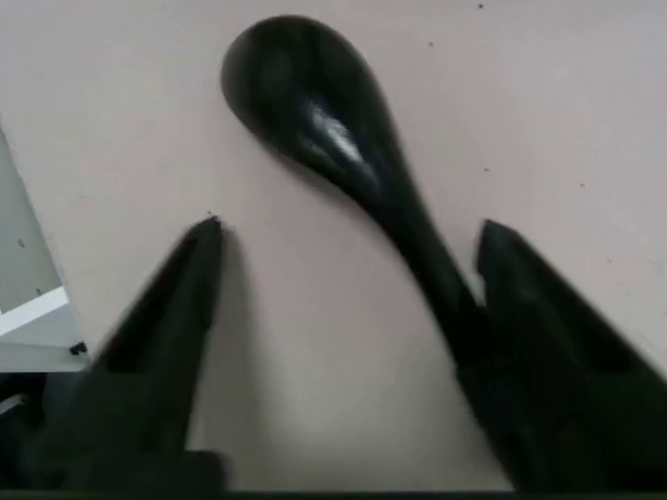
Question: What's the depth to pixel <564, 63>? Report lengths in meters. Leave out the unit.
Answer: 0.151

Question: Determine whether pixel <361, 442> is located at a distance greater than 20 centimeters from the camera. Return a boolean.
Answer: False

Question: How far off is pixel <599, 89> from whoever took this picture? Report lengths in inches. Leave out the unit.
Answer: 5.9

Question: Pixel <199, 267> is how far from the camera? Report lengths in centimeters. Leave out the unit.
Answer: 10.5

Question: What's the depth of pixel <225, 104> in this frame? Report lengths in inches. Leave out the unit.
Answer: 5.5

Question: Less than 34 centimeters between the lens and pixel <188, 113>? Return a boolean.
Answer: True

